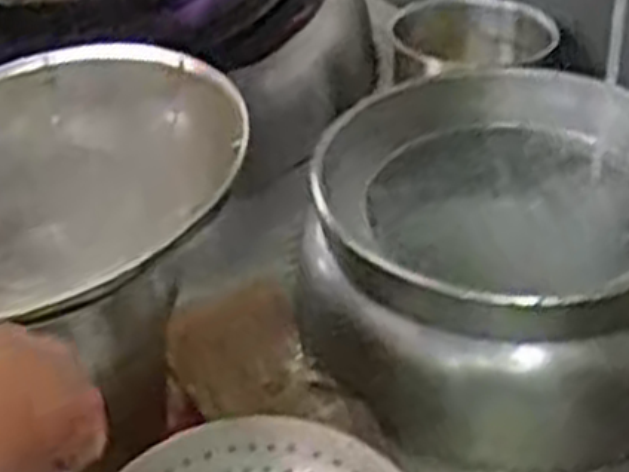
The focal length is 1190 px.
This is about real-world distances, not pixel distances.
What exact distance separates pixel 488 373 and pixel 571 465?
9.1cm

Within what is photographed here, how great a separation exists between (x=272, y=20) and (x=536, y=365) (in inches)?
19.97

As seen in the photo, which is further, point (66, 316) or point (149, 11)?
point (149, 11)

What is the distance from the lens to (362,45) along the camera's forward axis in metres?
1.309

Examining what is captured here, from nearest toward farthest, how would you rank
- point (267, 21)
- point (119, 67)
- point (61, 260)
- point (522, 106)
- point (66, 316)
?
1. point (66, 316)
2. point (61, 260)
3. point (119, 67)
4. point (522, 106)
5. point (267, 21)

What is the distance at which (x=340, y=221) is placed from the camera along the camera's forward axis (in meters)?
0.960

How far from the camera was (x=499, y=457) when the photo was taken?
917 millimetres

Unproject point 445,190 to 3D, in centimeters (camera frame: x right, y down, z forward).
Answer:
(11.2, -3.9, 102.4)

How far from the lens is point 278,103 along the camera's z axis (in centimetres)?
123.6

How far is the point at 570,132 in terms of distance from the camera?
101.0cm

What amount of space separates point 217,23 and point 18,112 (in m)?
0.365

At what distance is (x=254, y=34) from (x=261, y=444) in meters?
0.543

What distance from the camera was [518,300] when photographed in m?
0.834

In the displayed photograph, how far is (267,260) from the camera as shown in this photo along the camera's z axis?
115.2 centimetres

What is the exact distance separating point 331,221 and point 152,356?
20.7cm

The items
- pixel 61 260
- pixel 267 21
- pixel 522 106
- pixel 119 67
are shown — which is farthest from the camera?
pixel 267 21

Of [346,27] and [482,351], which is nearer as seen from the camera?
[482,351]

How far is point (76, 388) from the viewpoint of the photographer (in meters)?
0.526

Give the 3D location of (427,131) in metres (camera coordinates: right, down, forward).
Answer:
(0.099, -0.092, 1.047)

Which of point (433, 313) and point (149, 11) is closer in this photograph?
point (433, 313)

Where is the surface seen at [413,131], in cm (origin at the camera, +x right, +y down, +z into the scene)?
(8.6, -9.2, 104.4)

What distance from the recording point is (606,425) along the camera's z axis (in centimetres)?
89.5

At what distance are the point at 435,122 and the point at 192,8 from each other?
0.293 meters
